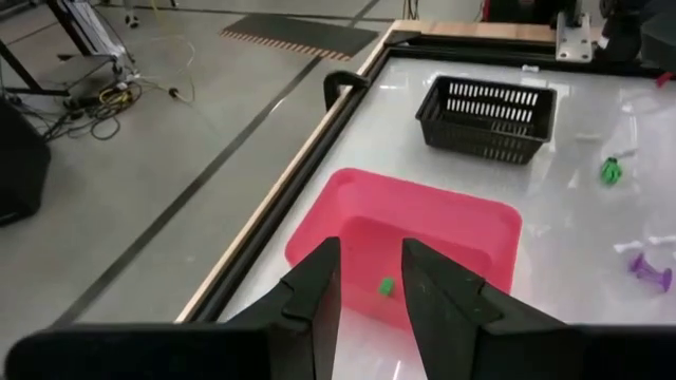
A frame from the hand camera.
lateral correction for the pink bin at column 374, row 209 - 2.6 cm to the right
the black bin at column 487, row 119 offset left or right - 19.8 cm to the right
depth of the pink bin at column 374, row 209 - 38.4 cm
